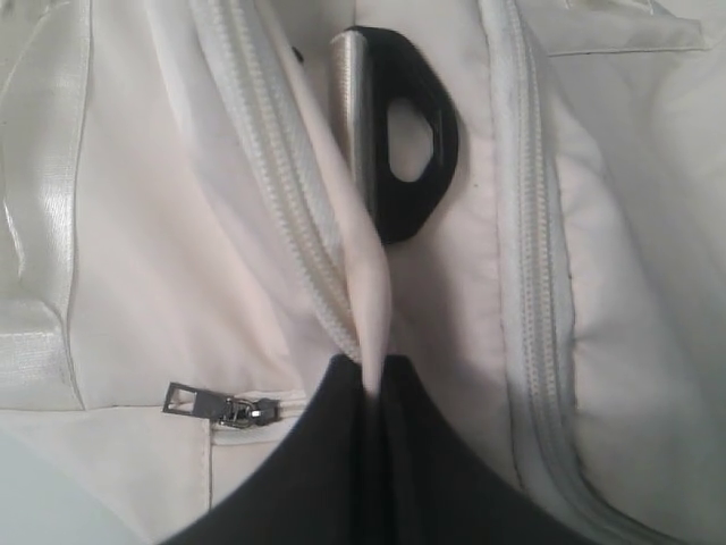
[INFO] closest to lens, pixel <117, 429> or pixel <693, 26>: Pixel <117, 429>
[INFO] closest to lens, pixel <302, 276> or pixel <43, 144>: Pixel <302, 276>
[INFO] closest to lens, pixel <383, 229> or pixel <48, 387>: Pixel <383, 229>
